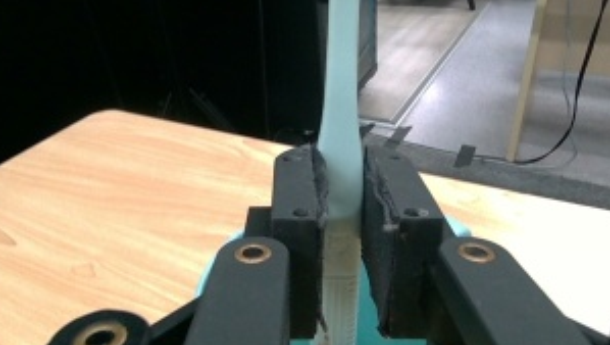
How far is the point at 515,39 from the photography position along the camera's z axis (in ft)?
7.691

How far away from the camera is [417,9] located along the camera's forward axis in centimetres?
294.1

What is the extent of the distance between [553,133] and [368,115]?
0.680m

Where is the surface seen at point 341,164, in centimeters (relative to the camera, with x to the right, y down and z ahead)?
(0.8, -0.2, 9.6)

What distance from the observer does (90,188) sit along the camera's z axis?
1.252 ft

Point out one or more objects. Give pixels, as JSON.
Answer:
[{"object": "toothbrush", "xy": [341, 70]}]

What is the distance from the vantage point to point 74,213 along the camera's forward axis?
13.96 inches

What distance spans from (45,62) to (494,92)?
1.645 metres

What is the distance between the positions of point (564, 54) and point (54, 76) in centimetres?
133.0

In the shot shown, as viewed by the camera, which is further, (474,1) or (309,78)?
(474,1)

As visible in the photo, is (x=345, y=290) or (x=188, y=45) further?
(x=188, y=45)

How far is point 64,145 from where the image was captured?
45.1cm

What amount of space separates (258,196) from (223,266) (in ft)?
0.937

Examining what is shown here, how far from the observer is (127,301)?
27.7cm

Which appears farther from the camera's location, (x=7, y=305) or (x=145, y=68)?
(x=145, y=68)

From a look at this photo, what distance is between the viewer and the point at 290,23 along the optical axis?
1.291m

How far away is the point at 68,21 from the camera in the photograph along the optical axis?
1095mm

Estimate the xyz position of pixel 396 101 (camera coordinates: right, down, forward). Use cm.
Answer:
(39.3, -30.6, 189.4)
